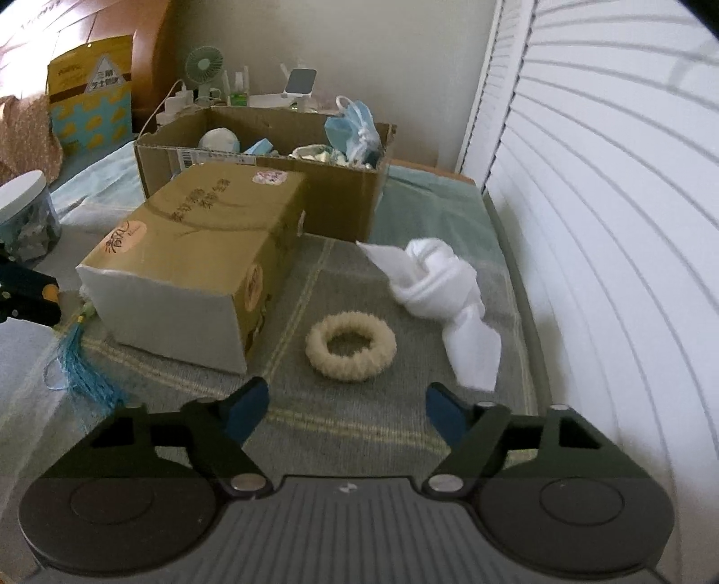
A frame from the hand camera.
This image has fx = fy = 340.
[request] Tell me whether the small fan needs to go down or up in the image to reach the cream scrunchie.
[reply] Down
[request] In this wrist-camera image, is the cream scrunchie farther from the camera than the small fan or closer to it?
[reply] Closer
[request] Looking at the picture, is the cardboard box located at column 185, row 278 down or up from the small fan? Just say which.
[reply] Down
